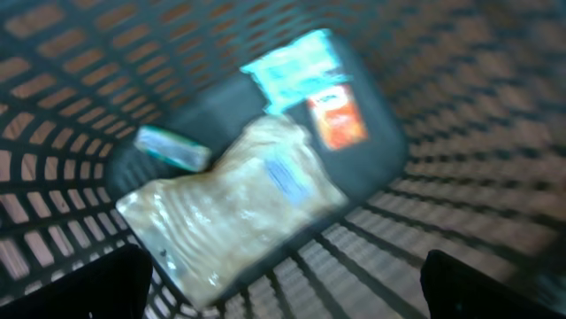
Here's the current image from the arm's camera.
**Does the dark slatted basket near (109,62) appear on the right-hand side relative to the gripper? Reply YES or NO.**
NO

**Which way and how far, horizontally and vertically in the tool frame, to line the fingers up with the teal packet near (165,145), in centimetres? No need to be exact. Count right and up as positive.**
[-13, -5]

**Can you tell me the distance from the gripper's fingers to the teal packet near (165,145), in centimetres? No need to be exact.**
25

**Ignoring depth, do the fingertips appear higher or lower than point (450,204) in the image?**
lower

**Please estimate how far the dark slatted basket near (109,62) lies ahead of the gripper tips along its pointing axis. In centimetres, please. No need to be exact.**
16

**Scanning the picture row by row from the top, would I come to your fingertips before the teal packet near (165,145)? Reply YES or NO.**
NO

